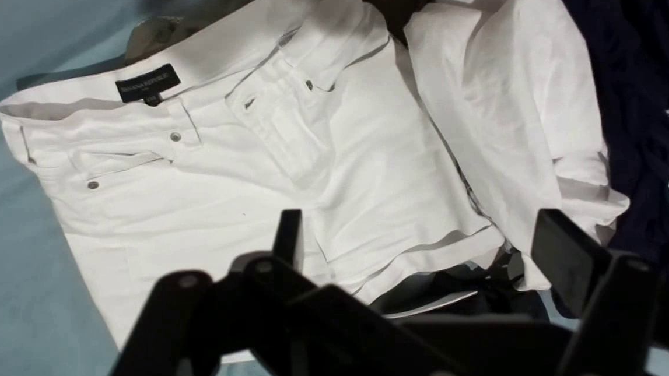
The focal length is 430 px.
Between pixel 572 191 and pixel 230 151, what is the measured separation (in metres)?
0.33

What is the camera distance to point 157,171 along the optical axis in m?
0.45

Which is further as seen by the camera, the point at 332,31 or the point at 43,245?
the point at 43,245

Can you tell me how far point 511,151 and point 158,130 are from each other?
0.32m

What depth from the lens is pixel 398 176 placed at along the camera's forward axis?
0.48 metres

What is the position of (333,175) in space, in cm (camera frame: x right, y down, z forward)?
(-0.1, -1.4, 47.9)

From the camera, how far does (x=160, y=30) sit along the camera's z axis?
15.53 inches

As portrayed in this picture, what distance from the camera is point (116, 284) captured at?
50.0 centimetres

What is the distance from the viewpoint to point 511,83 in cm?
32.5

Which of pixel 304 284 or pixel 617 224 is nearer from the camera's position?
pixel 304 284

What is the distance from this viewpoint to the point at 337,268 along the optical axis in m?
0.52

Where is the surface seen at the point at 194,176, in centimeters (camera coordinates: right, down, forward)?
(-14.8, -1.2, 45.5)

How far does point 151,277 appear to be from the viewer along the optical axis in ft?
1.64

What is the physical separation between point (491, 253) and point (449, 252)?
3.13 inches

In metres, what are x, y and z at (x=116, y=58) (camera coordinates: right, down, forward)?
(-0.210, -0.126, 0.416)

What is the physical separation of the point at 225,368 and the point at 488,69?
498 millimetres

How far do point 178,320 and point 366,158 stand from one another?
1.271 feet

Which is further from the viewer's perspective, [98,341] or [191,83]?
[98,341]

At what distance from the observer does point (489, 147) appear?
0.34 metres

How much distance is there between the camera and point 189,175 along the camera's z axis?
45.3 cm

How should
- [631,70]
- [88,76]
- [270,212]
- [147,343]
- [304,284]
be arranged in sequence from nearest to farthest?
[147,343], [304,284], [631,70], [88,76], [270,212]

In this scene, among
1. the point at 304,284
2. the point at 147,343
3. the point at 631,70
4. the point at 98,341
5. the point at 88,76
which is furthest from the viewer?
the point at 98,341

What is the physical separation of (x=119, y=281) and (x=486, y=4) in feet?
1.57
